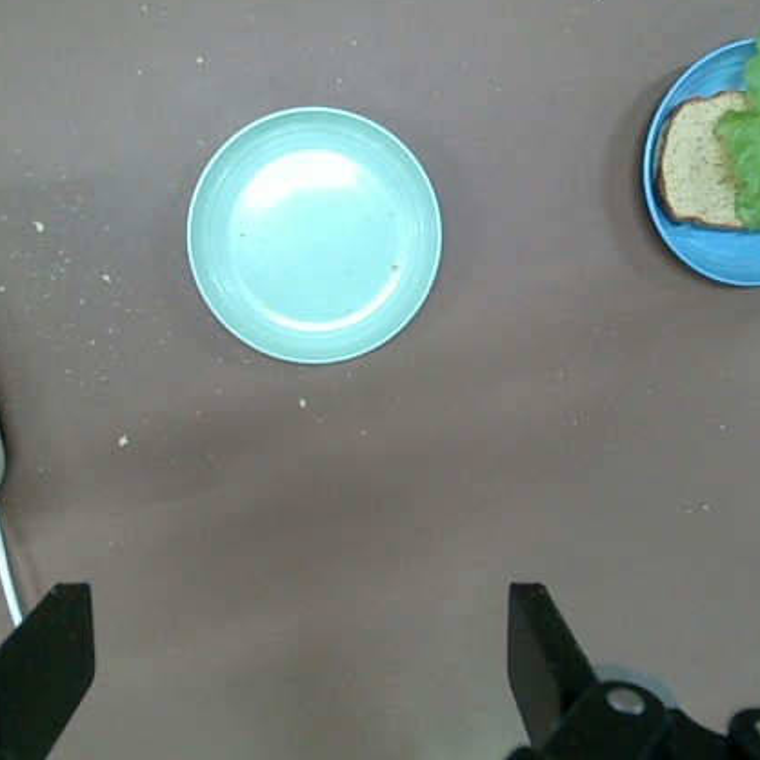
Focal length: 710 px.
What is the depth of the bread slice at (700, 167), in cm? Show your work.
Real size ≈ 10.1 cm
Opposite edges: (700, 224), (702, 98)
Apparent size = √((702 - 700)² + (224 - 98)²) = 126 px
Distance = focal length × real size / apparent size = 710 × 10.1 / 126 = 56.9 cm
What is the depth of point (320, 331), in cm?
57.7
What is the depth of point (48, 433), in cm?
57.6
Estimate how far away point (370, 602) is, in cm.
62.2
